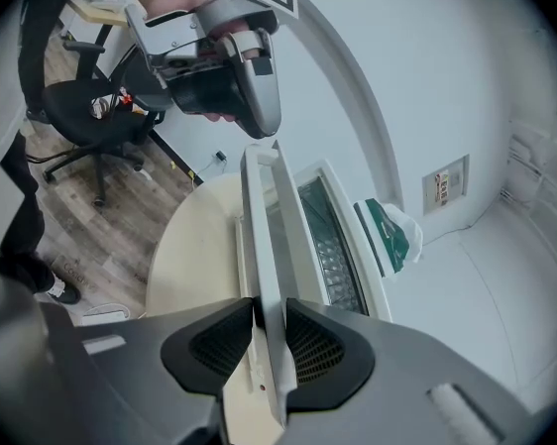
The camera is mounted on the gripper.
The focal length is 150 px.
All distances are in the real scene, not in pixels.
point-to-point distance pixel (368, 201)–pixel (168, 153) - 146 cm
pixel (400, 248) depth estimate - 24 cm
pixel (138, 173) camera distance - 80 cm
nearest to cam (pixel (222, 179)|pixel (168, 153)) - Pixel (222, 179)
